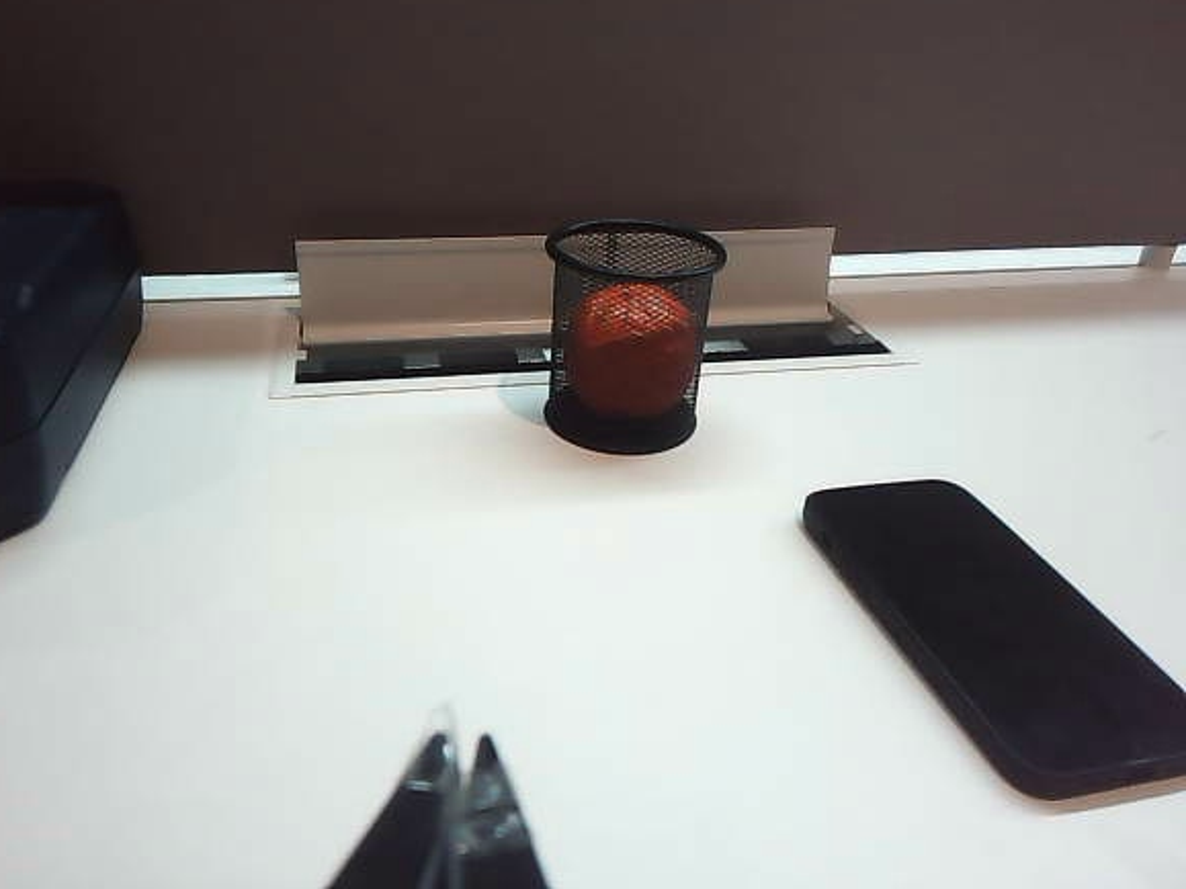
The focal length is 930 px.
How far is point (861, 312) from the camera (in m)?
0.66
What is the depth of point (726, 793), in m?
0.29
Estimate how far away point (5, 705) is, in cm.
31.1
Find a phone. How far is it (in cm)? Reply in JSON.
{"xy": [1055, 695], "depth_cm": 31.8}
